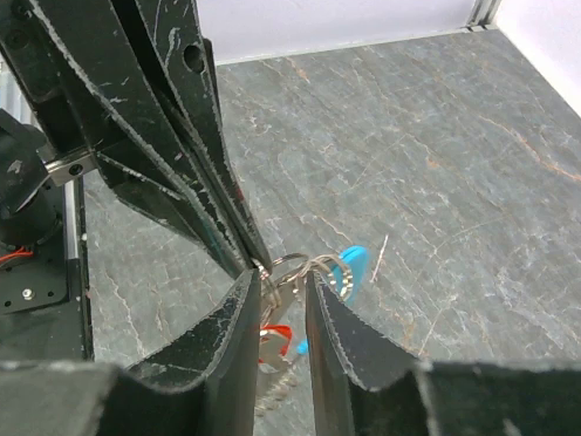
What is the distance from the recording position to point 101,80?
0.14 metres

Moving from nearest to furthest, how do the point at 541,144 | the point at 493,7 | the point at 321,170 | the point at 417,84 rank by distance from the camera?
the point at 321,170 → the point at 541,144 → the point at 417,84 → the point at 493,7

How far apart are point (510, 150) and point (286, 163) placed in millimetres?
310

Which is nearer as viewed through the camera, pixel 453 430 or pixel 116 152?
pixel 453 430

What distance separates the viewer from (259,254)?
0.17 m

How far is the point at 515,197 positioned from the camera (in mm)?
580

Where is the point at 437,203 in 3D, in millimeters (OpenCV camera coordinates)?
(181, -18, 565)

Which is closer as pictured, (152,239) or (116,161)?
(116,161)

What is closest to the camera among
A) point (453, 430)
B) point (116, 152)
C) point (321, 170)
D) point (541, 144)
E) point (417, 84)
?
point (453, 430)

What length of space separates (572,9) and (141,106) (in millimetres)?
771

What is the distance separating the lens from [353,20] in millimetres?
789

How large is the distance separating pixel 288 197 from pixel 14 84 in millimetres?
433

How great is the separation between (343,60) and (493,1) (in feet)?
1.08

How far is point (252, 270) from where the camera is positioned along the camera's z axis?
0.493ft

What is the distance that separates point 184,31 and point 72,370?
138 millimetres

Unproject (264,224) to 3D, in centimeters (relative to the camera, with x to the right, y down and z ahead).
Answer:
(-3.1, 0.7, 53.2)

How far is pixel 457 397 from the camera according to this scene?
1.27 inches

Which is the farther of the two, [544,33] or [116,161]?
[544,33]

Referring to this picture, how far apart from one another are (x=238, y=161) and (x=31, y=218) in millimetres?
244

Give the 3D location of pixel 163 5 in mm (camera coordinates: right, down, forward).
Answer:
(-40, -67, 143)

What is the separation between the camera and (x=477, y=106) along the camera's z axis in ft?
2.22

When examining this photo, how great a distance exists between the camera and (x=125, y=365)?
0.43 metres

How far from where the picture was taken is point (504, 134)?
64.4 cm
